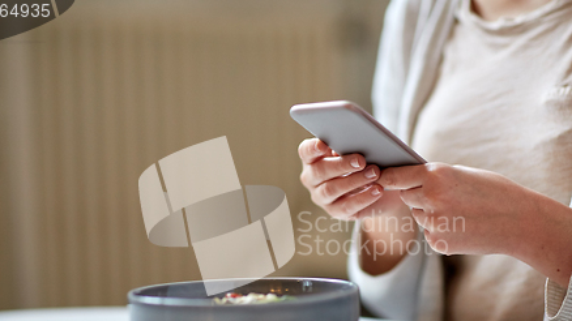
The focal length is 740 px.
the smartphone @ <354, 133> z distance from camera (cm): 58.9
